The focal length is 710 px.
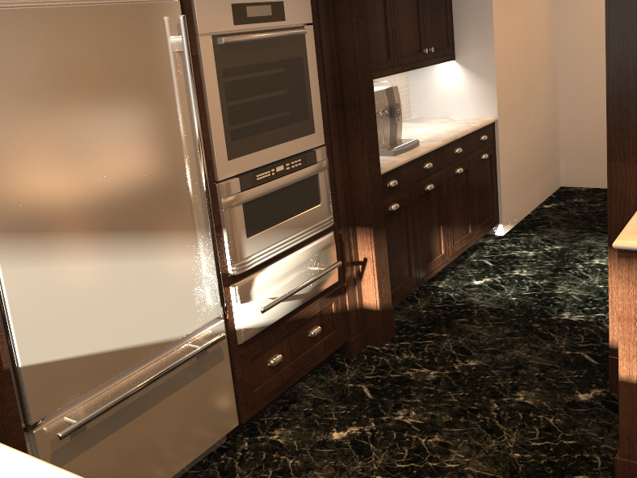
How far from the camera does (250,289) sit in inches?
118

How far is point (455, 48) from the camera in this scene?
5151mm

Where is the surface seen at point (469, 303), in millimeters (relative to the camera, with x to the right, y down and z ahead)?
(895, 382, 4249)

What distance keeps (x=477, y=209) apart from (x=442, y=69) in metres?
1.11

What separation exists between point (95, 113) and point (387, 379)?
1.93 meters

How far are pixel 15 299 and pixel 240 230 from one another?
38.6 inches

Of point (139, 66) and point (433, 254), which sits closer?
point (139, 66)

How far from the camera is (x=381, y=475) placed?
2803mm

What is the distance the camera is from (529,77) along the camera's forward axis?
5648 millimetres

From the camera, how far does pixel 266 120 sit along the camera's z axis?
3.01 metres

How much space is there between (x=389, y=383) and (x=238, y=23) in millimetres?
1809

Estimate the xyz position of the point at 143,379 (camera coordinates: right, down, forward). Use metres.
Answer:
(-0.62, 0.49, 2.58)

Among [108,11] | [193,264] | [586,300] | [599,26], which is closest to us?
[108,11]

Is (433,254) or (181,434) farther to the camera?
(433,254)

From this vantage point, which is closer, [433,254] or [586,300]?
[586,300]

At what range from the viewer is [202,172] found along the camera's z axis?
2.67 metres

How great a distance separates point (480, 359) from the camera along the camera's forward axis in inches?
141

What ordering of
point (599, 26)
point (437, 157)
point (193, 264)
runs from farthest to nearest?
point (599, 26), point (437, 157), point (193, 264)

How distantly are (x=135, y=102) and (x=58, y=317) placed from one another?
0.75 metres

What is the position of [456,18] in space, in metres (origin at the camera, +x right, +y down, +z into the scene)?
(1.01, -1.61, 5.07)

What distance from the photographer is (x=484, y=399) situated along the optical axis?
3.24 metres

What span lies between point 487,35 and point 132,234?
3.44m

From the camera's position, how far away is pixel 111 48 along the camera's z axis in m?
2.32
